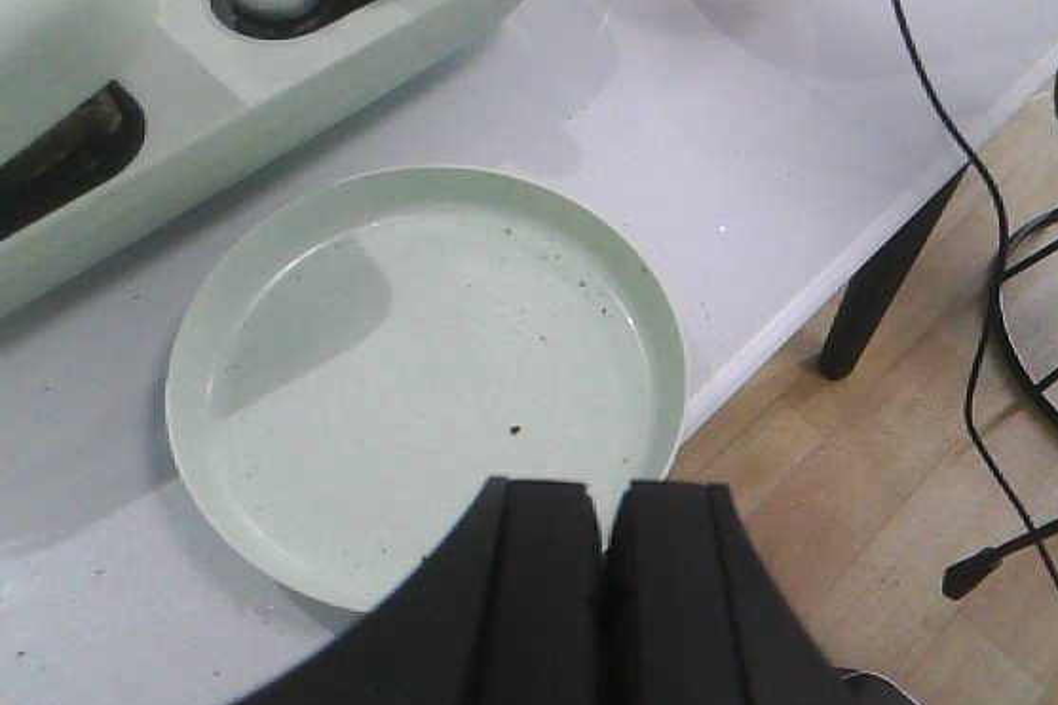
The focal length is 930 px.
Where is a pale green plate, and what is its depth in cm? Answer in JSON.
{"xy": [424, 331], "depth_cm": 36.0}
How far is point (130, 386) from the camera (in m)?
0.34
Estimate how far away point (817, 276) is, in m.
0.40
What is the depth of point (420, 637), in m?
0.08
